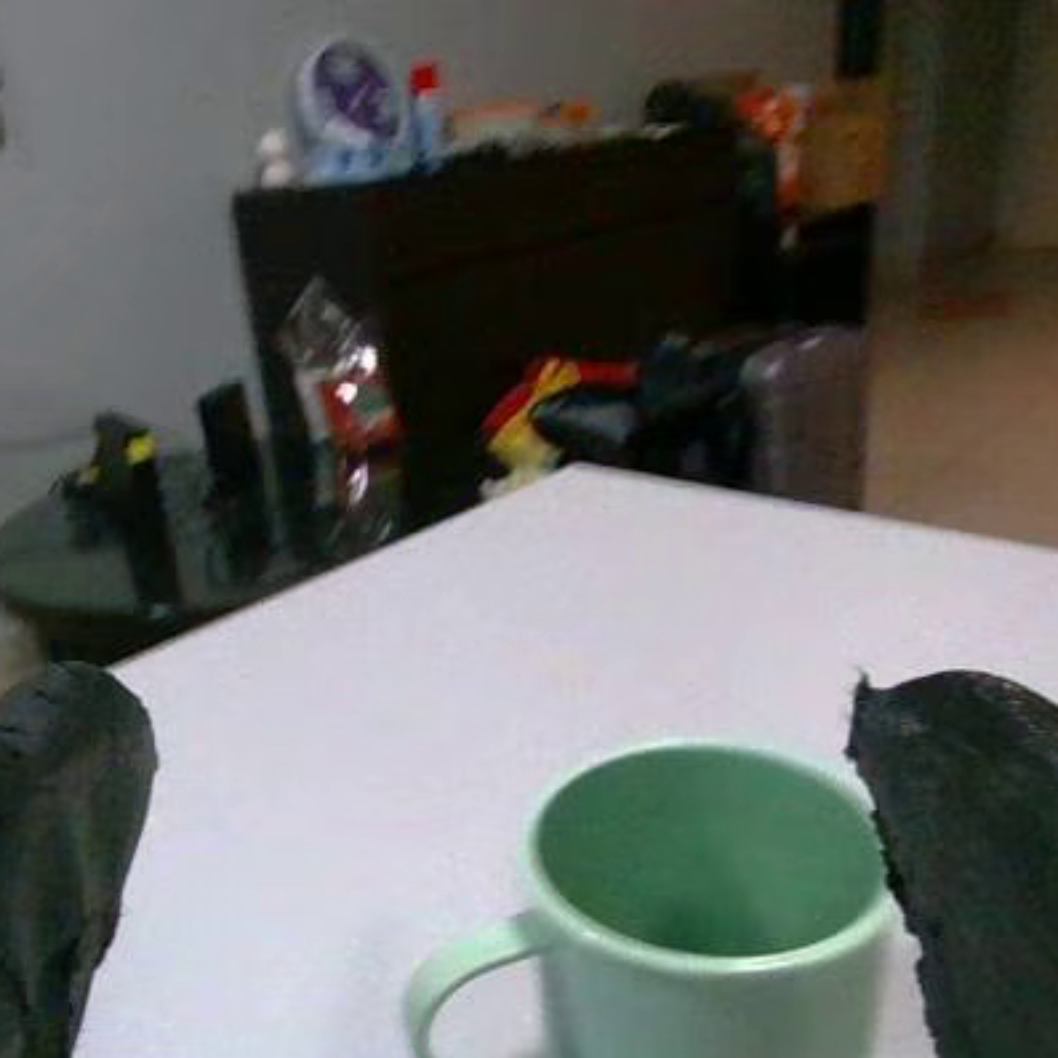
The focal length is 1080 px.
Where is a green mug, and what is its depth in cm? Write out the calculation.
Position in the image: (710, 974)
Edges: (460, 943), (879, 1008)
Size in the image = sqrt((879 - 460)**2 + (1008 - 943)**2) = 424 px
Actual size ~ 9.1 cm
Distance = focal length * actual size / size in the image = 1080 * 9.1 / 424 = 23.2 cm
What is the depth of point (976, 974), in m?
0.081
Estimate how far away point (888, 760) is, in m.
0.093
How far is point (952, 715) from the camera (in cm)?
8.5
